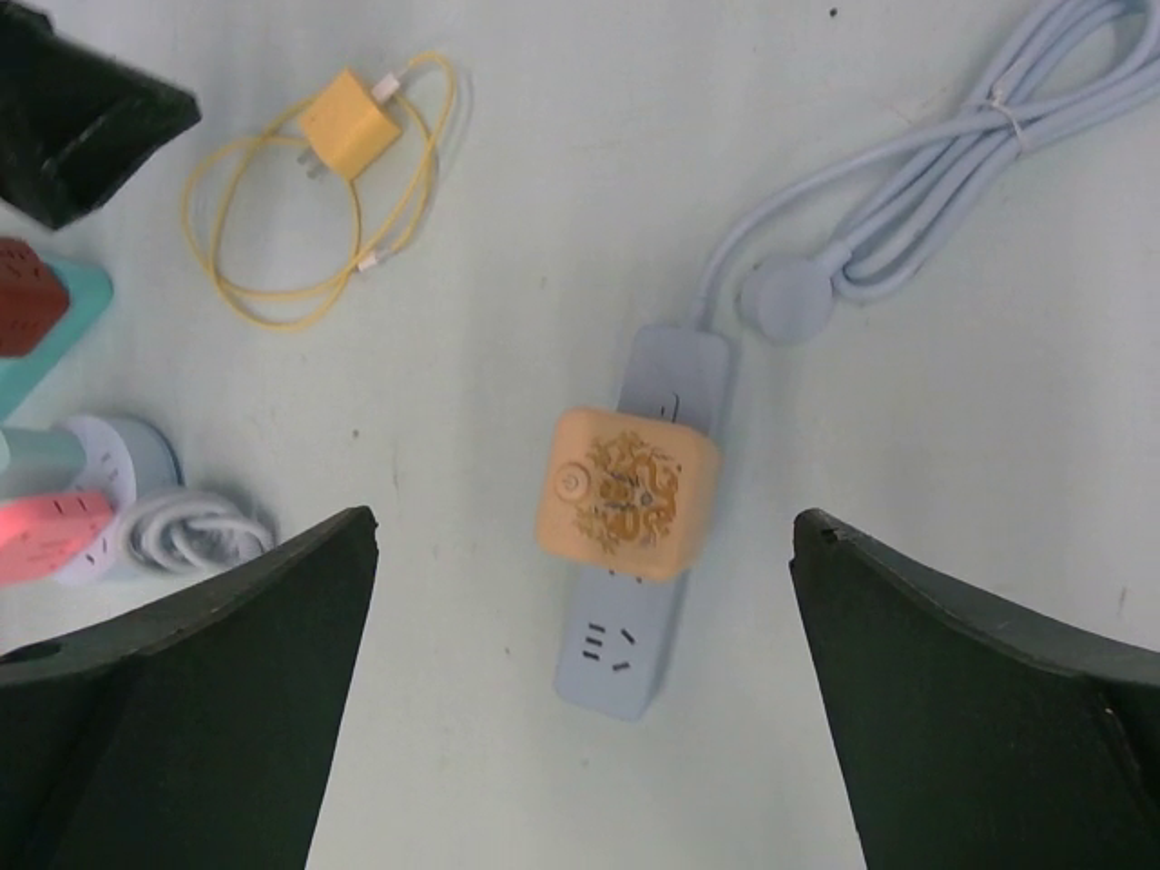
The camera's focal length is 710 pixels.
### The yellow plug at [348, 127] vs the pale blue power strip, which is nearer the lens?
yellow plug

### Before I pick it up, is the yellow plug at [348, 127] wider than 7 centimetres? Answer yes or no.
No.

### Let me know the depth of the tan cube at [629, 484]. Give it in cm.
25.5

